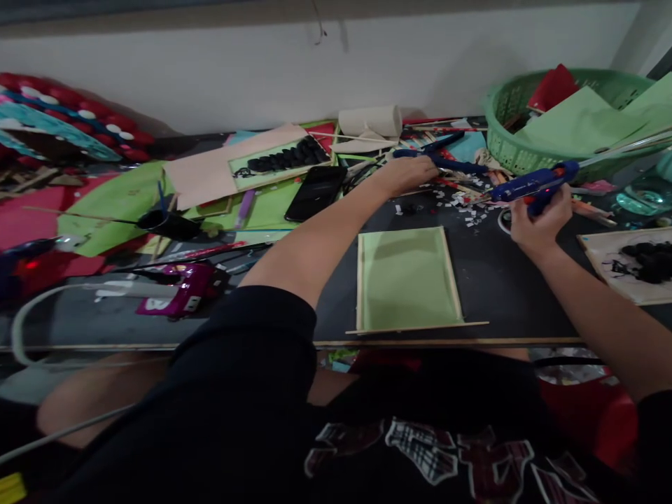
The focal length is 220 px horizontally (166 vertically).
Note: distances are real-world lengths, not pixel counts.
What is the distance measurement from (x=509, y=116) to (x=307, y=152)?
445 millimetres

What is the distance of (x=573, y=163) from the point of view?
164 millimetres

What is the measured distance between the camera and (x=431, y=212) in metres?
0.368

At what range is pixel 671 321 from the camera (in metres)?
0.165

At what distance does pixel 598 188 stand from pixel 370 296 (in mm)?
461

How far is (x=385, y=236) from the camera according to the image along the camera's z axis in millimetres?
379

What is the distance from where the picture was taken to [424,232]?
353 mm

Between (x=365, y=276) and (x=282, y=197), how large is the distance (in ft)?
0.891

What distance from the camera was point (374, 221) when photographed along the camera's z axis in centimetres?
40.3

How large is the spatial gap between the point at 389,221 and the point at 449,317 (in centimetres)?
23.2

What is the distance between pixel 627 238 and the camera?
0.214 m

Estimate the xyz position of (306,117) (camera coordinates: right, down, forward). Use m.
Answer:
(-0.065, -0.437, 0.603)

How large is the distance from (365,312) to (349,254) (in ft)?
0.416

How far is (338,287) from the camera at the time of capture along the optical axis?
370mm

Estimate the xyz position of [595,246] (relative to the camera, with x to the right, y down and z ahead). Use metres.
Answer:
(0.391, -0.010, 0.231)

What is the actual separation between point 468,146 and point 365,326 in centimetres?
49.7

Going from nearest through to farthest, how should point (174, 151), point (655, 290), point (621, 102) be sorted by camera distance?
point (655, 290) < point (621, 102) < point (174, 151)

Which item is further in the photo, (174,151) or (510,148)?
(174,151)

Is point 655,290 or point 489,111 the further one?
point 489,111

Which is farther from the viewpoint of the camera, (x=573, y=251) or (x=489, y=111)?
(x=489, y=111)

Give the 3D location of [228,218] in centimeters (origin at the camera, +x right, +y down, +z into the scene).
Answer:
(-19.0, -8.4, 52.5)

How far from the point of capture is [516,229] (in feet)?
0.778

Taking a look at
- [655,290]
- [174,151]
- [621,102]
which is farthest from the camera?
[174,151]
